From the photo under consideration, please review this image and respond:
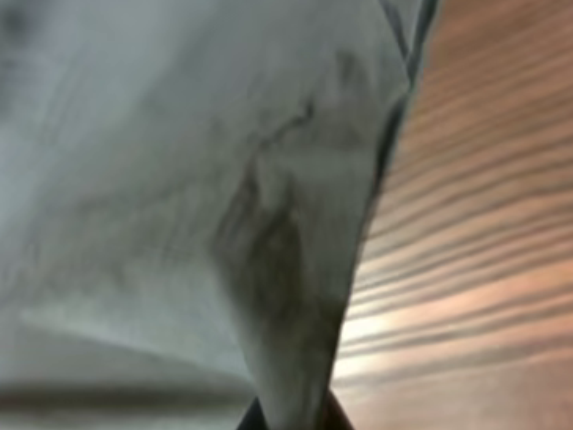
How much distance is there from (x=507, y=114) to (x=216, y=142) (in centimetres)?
11.8

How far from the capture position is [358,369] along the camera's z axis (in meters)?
0.262

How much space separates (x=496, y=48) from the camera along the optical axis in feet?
0.565

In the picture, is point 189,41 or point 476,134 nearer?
point 476,134

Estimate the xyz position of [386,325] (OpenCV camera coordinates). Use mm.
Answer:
(48, 52, 242)

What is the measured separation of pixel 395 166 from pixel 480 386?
11.3 centimetres

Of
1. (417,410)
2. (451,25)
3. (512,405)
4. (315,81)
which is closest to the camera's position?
(451,25)

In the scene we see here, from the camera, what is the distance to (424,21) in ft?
0.584

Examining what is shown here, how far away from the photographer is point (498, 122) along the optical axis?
0.182 m

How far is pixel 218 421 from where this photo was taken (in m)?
0.265

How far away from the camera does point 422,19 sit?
0.178 meters

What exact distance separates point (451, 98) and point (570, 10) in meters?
0.045

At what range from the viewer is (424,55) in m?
0.183

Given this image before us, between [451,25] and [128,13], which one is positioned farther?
[128,13]

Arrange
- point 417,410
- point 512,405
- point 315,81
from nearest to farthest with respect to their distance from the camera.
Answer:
point 315,81 < point 512,405 < point 417,410

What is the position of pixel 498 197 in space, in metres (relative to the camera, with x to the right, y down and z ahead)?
(0.081, -0.007, 0.193)

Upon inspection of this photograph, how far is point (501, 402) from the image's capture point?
23.3 centimetres

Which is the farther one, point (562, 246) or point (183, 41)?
point (183, 41)

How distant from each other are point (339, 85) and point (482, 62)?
0.173 feet

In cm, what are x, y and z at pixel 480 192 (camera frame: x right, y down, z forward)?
(7.5, -0.8, 19.6)

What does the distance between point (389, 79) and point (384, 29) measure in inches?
0.71

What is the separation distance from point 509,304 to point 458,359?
1.53 inches

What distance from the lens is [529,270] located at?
0.200 m
